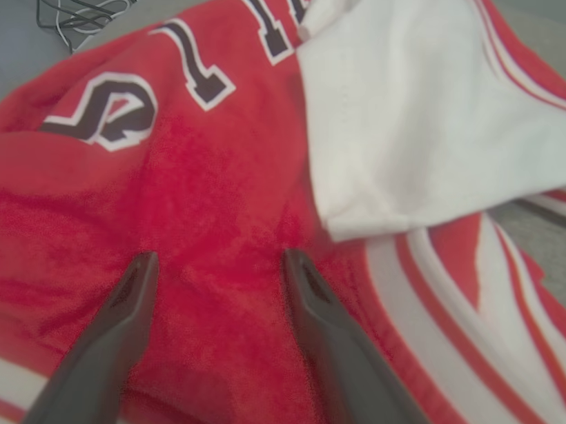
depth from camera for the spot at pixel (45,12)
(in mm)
849 mm
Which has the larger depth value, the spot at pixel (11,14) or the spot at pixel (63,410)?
the spot at pixel (11,14)
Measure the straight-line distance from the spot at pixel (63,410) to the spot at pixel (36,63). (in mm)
996 mm
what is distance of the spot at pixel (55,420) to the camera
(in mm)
52 mm
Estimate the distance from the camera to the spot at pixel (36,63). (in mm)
755 mm
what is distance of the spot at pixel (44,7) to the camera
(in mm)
853 mm
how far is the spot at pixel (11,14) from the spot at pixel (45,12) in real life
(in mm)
103 mm
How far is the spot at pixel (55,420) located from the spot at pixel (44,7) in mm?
1195 mm
